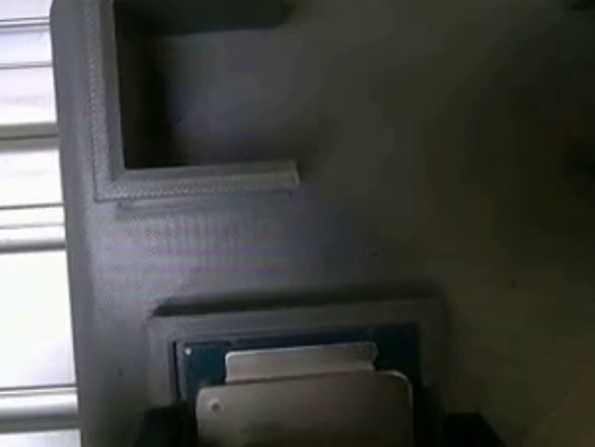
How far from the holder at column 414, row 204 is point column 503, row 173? 1.9 centimetres
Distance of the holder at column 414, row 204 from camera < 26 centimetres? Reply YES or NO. YES
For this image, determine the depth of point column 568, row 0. 15.8 centimetres
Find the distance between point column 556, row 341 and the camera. 16.5 centimetres
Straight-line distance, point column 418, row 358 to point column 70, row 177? 7.9 centimetres
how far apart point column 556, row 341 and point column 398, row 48 6.9 centimetres
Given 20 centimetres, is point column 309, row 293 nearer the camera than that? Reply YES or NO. YES
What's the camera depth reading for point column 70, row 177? 15.8 centimetres
